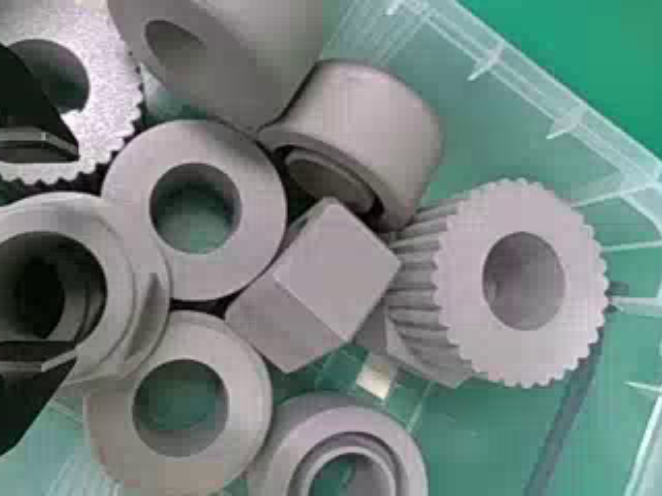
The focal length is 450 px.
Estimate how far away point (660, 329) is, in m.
0.21
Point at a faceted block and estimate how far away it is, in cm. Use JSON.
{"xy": [344, 265], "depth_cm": 21.7}
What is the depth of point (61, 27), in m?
0.24
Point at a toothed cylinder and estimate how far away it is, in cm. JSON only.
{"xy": [580, 280], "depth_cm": 23.1}
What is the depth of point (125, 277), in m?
0.19
